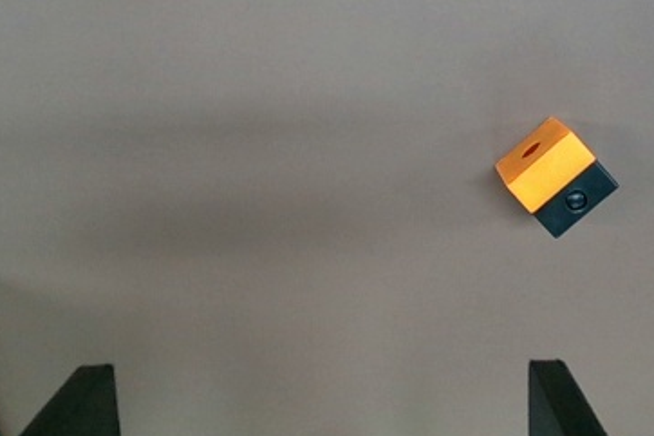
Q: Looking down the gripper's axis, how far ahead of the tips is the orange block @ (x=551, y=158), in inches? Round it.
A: Around 16 in to go.
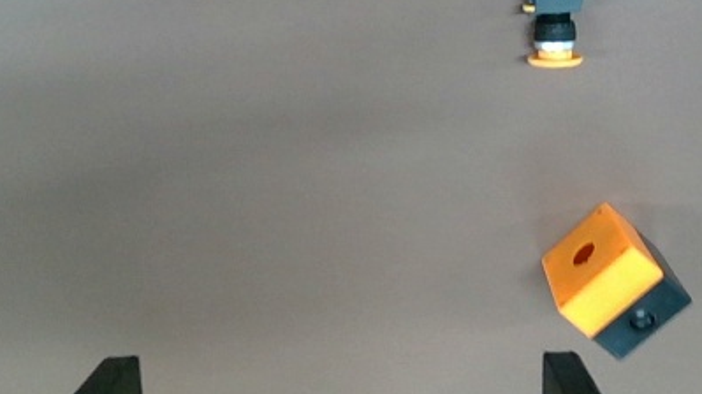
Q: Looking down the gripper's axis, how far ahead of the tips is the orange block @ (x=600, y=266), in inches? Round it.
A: Around 12 in to go.
